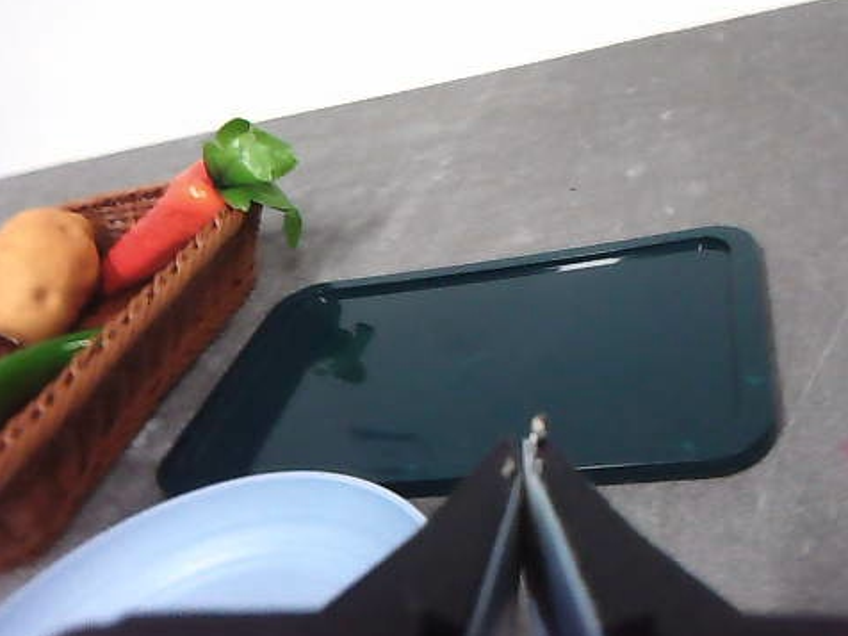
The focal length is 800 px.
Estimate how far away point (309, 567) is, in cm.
30.2
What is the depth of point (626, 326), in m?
0.363
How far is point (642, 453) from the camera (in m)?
0.294
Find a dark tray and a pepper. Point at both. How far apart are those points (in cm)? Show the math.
Dark tray: pixel (528, 360), depth ≈ 36.1 cm
Pepper: pixel (11, 382), depth ≈ 41.8 cm
Difference in the image plane ≈ 26.8 cm
Depth difference = 41.8 − 36.1 = 5.7 cm
Straight-line distance = √(difference in the image plane² + depth difference²) = √(26.8² + 5.7²) = 27.4 cm
